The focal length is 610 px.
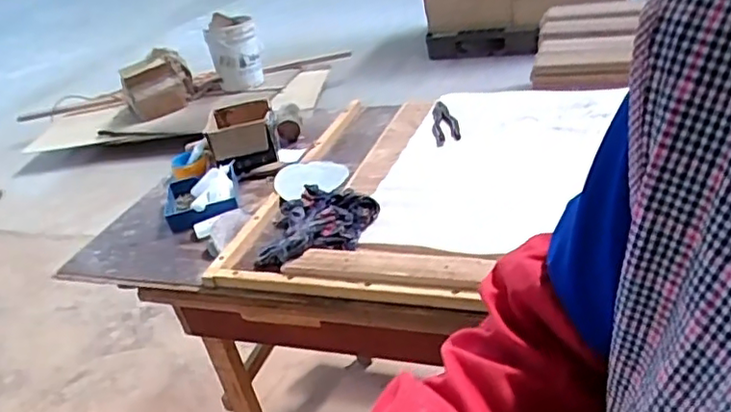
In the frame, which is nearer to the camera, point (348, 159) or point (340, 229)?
point (340, 229)

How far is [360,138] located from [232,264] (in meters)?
0.468

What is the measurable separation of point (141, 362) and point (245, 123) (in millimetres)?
1104

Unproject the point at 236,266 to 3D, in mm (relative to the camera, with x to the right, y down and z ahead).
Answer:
(-218, 101, 1035)

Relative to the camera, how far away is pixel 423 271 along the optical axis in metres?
0.878

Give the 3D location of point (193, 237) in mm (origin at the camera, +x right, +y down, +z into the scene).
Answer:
(-321, 58, 1148)

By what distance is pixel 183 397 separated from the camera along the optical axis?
1871mm

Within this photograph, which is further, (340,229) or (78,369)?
(78,369)

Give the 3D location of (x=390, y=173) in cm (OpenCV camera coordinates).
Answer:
(4.6, -6.1, 115.4)

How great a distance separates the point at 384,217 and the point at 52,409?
1489 millimetres

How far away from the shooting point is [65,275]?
1.142m

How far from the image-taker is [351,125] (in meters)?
1.396

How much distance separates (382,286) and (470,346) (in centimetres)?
49.8

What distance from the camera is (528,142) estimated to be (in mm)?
1161

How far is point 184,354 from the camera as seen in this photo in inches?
77.46

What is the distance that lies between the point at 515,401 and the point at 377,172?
0.833m

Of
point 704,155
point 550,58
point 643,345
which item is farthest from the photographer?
point 550,58

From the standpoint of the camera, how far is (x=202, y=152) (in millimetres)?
1333

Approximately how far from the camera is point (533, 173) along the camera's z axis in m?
1.120

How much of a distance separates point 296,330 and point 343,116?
58.4 centimetres

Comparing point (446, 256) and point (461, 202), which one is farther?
point (461, 202)

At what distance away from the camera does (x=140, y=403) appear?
187.4 centimetres

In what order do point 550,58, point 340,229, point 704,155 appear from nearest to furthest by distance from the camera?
point 704,155
point 340,229
point 550,58
